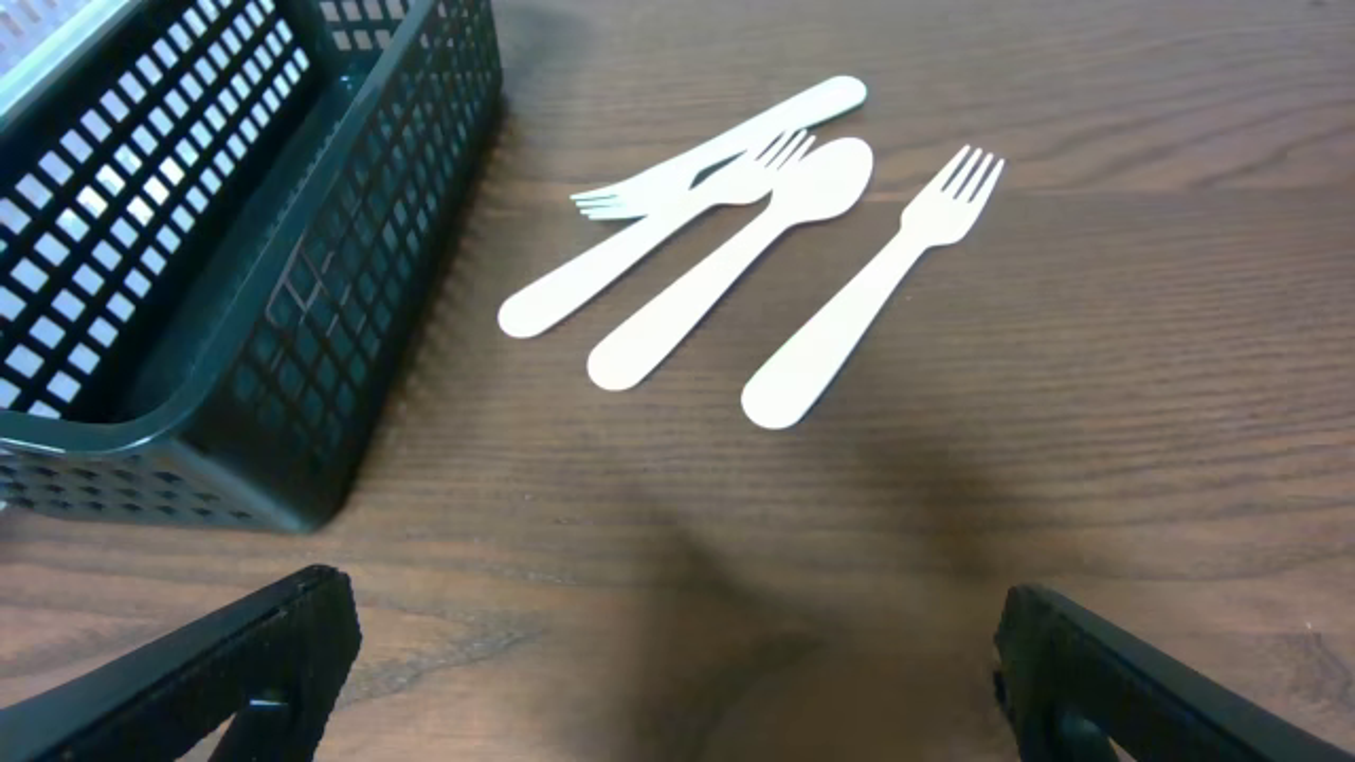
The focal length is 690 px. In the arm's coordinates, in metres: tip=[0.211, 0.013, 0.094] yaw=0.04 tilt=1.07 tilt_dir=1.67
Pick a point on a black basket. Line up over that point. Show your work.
Black basket: at (242, 147)
Where the gripper would land: (715, 751)
Gap right in the picture ≈ -0.211 m
Gap up in the picture ≈ 0.246 m
Picture right, in the arm's axes = (cos(yaw), sin(yaw)) = (cos(0.04), sin(0.04)) = (0.999, 0.040)
Picture up, in the arm's axes = (-sin(yaw), cos(yaw)) = (-0.040, 0.999)
Move = gap right × picture right + gap up × picture up = -0.211 × (0.999, 0.040) + 0.246 × (-0.040, 0.999) = (-0.221, 0.237) m
Goal = tip + move = (0.211, 0.013) + (-0.221, 0.237) = (-0.010, 0.250) m
Distance to move = √((-0.221)² + 0.237²) = 0.324 m
Lined up to begin with (within 0.02 m)? 0.324 ≥ 0.02, so no
